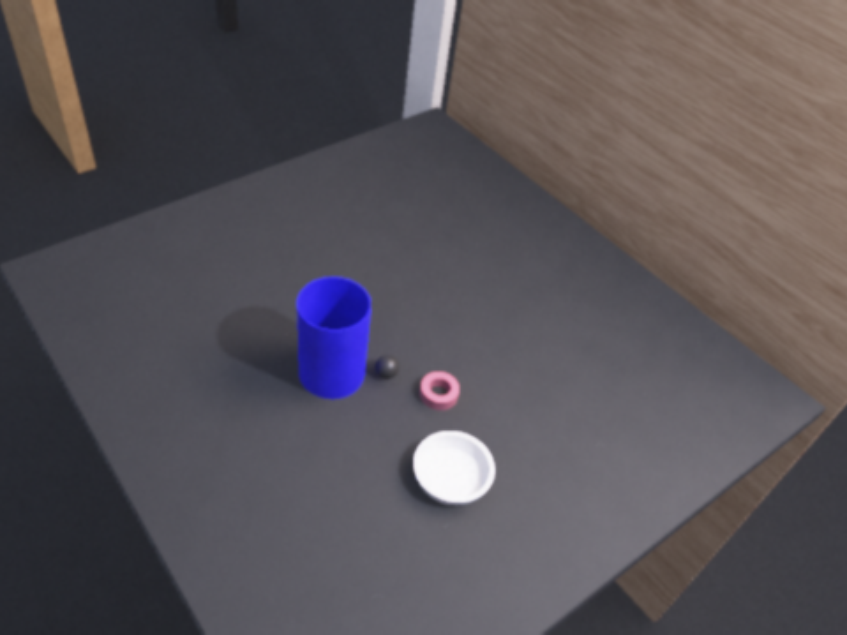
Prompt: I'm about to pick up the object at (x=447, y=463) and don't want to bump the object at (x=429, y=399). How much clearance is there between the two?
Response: 56 mm.

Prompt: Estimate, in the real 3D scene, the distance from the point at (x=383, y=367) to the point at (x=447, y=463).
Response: 165 mm.

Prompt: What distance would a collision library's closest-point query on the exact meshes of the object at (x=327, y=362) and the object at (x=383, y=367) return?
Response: 15 mm.

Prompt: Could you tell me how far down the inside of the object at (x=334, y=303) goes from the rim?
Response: 147 mm.

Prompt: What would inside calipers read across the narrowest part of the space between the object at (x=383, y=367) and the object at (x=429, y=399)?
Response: 38 mm.

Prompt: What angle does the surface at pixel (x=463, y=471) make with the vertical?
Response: 90 degrees.

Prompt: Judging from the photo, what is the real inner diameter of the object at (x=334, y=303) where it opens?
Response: 94 mm.

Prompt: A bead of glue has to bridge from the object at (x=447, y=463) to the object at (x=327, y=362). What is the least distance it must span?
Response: 135 mm.

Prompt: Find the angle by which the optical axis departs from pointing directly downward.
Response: 43 degrees.

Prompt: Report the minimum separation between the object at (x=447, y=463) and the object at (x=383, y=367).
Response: 119 mm.

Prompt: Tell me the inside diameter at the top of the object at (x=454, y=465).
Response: 95 mm.

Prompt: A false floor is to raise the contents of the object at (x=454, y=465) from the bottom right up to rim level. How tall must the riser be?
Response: 23 mm.

